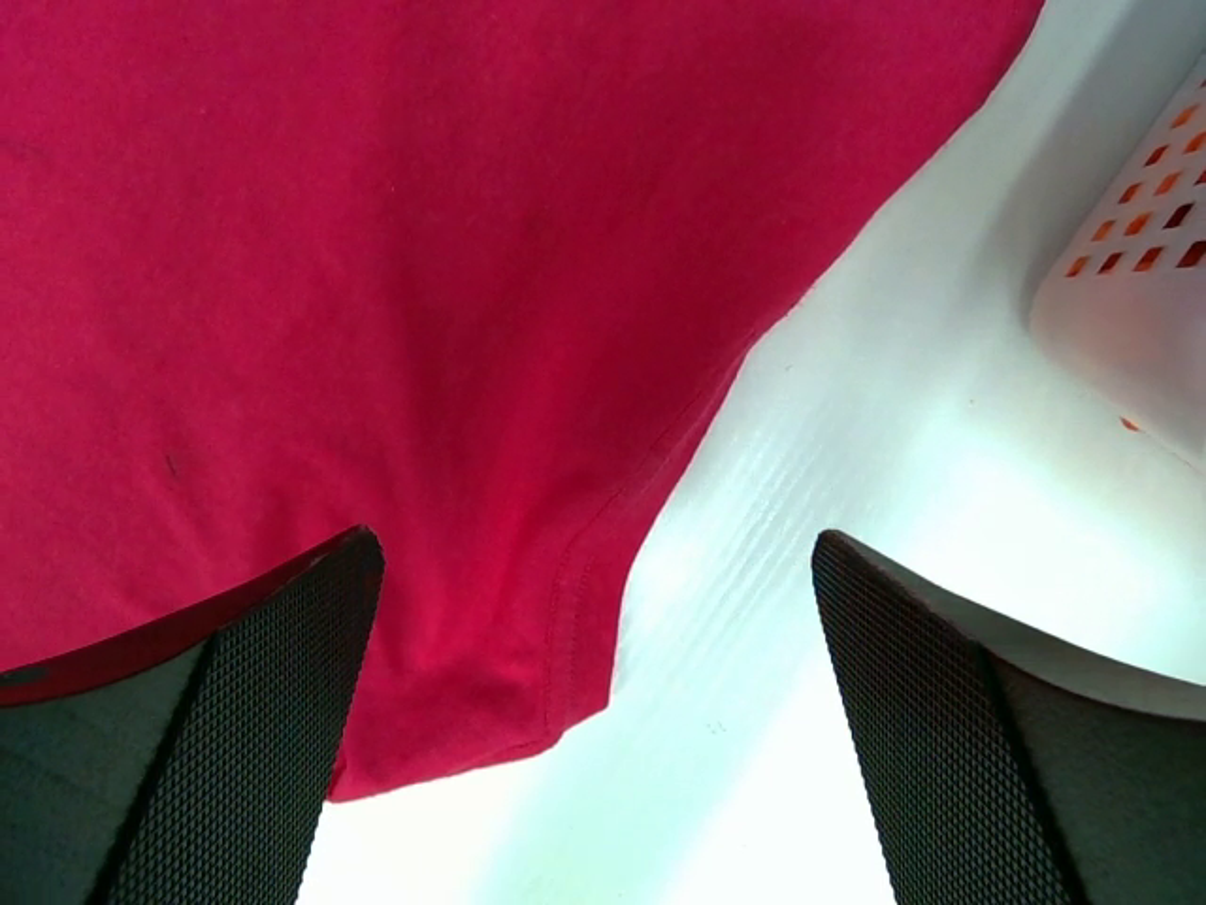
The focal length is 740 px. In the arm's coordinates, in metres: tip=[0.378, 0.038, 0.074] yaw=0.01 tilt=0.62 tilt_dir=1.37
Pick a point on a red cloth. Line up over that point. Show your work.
Red cloth: pixel (424, 272)
Going straight down, the gripper lands at: (567, 467)
Offset right in the image ≈ -0.034 m
Offset up in the image ≈ 0.051 m
Image right, in the arm's axes = (cos(yaw), sin(yaw)) = (cos(0.01), sin(0.01)) = (1.000, 0.010)
Image up, in the arm's axes = (-sin(yaw), cos(yaw)) = (-0.010, 1.000)
Move = offset right * image right + offset up * image up = -0.034 * (1.000, 0.010) + 0.051 * (-0.010, 1.000) = (-0.035, 0.051) m
Target = tip + move = (0.378, 0.038) + (-0.035, 0.051) = (0.343, 0.089) m
Distance to move = sqrt((-0.035)^2 + 0.051^2) = 0.062 m
Already lined up (within 0.02 m)? 0.062 >= 0.02, so no
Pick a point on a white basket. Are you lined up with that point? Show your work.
White basket: pixel (1120, 306)
Going straight down, the gripper lands at: (567, 467)
Offset right in the image ≈ 0.119 m
Offset up in the image ≈ 0.046 m
Image right, in the arm's axes = (cos(yaw), sin(yaw)) = (cos(0.01), sin(0.01)) = (1.000, 0.010)
Image up, in the arm's axes = (-sin(yaw), cos(yaw)) = (-0.010, 1.000)
Move = offset right * image right + offset up * image up = 0.119 * (1.000, 0.010) + 0.046 * (-0.010, 1.000) = (0.119, 0.047) m
Target = tip + move = (0.378, 0.038) + (0.119, 0.047) = (0.497, 0.085) m
Distance to move = sqrt(0.119^2 + 0.047^2) = 0.128 m
Lined up (within 0.02 m)? 0.128 >= 0.02, so no
